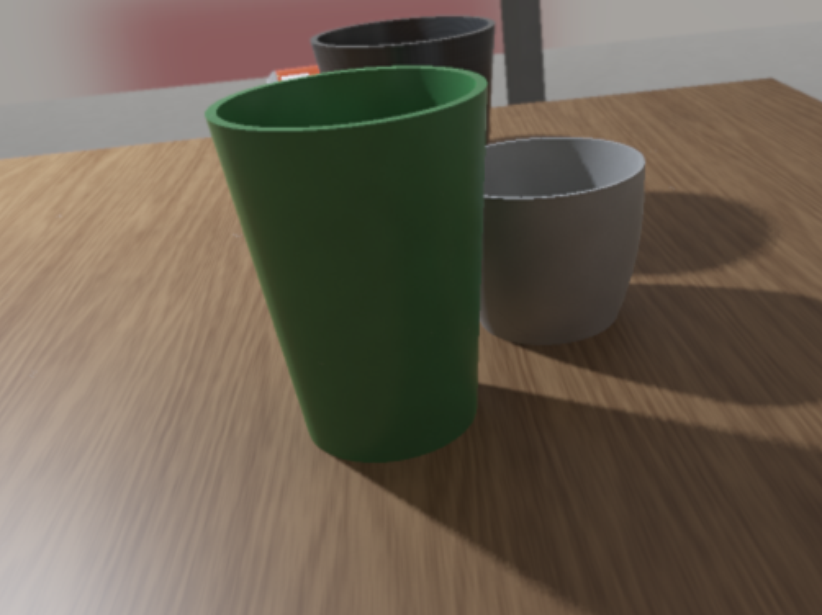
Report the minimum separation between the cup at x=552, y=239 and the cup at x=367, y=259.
About 1.5 cm
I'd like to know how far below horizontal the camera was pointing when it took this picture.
About 25 degrees
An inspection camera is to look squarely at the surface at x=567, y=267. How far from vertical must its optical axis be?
About 82 degrees
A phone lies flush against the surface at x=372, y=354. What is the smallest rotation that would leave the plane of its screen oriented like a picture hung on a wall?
About 7 degrees
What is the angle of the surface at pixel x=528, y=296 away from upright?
About 13 degrees
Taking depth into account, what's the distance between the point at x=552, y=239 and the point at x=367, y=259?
About 8.6 cm
